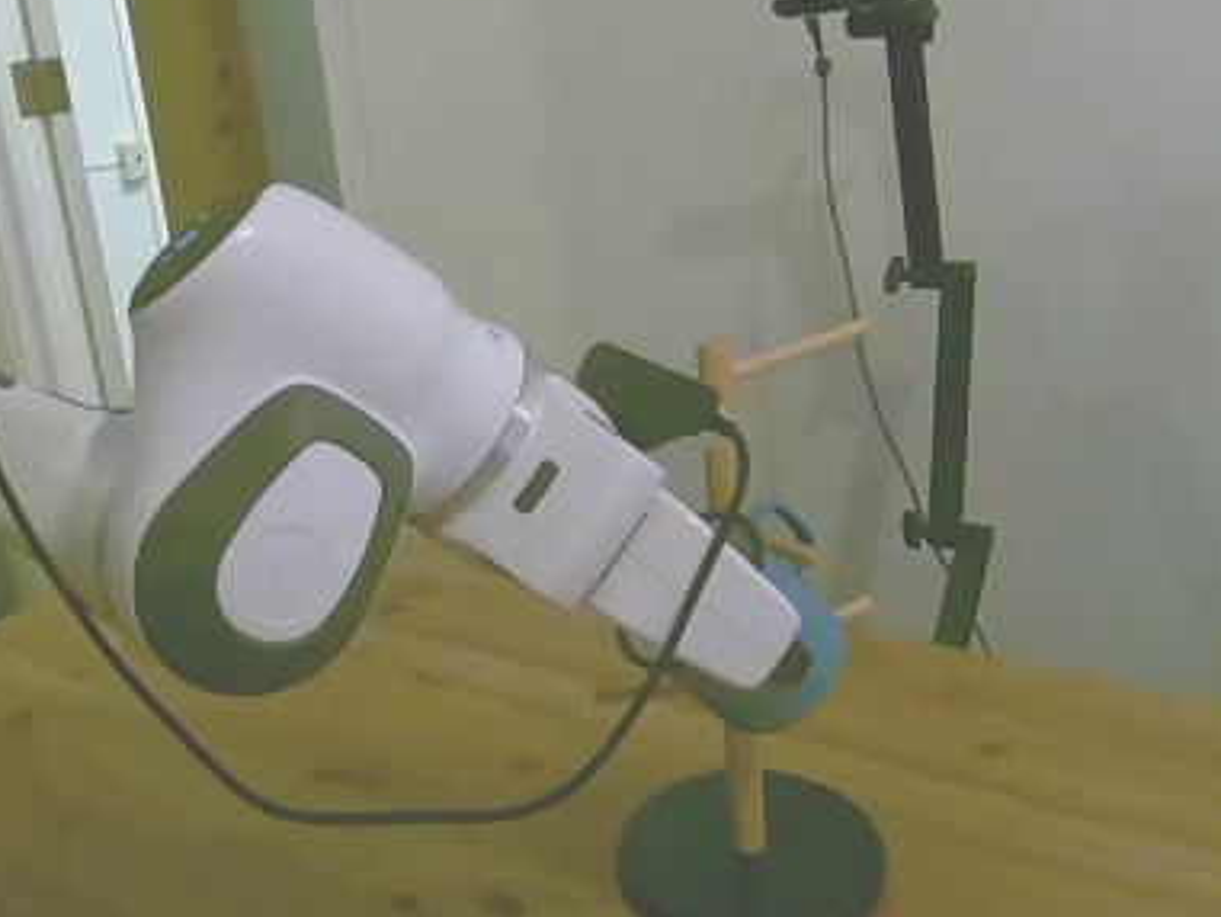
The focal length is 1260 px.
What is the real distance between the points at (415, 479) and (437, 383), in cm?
3.8
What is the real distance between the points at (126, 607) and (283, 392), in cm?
9.2
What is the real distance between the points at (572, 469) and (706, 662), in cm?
8.4
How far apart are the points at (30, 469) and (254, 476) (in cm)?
13.7
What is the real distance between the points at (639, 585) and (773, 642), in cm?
5.7
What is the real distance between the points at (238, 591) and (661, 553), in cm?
14.9
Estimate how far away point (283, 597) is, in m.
0.42
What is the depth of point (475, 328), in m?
0.49
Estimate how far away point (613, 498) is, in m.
0.44
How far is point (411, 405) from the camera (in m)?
0.46
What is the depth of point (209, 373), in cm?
43.2
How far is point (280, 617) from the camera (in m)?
0.42
